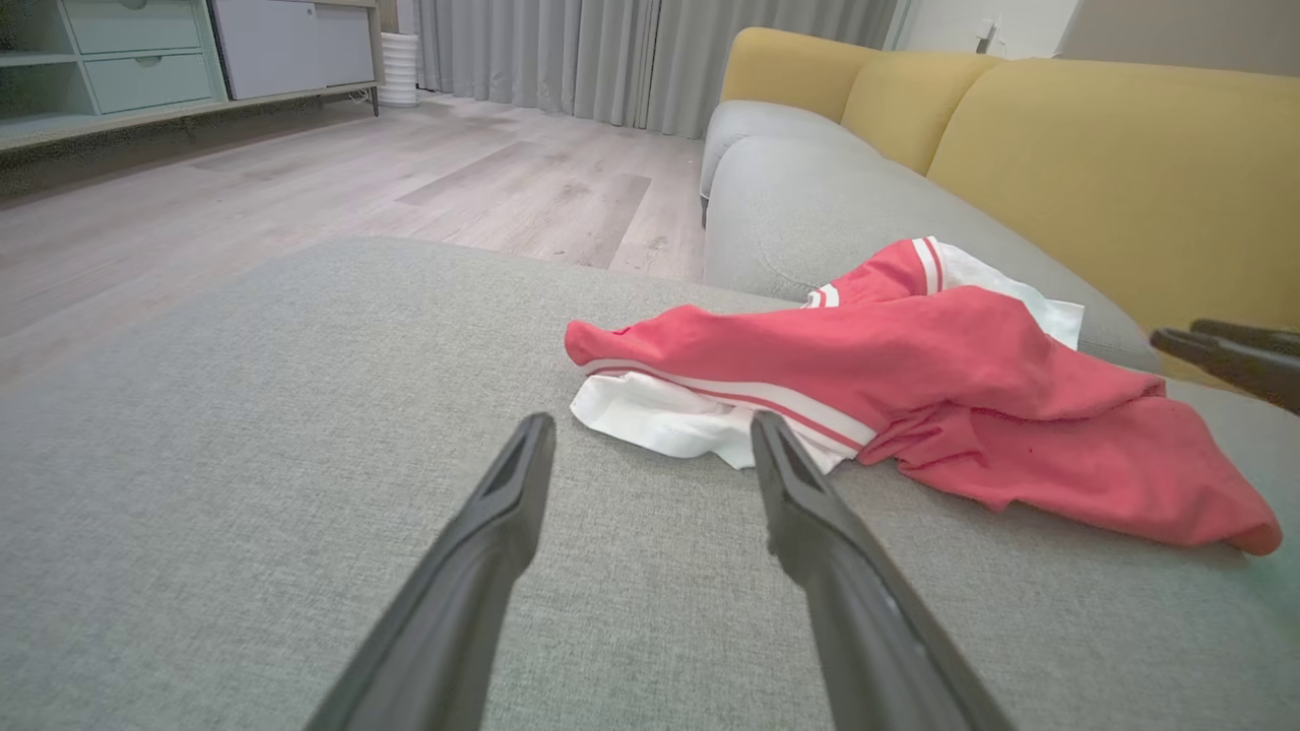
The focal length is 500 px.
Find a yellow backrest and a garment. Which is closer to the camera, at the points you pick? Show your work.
Yellow backrest: at (1117, 173), depth ≈ 78.0 cm
Garment: at (914, 377), depth ≈ 22.2 cm
Compare the depths: 22.2 < 78.0
Closer to the camera: garment
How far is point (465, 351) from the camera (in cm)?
28.6
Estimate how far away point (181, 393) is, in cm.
23.6
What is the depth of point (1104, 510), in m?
0.22
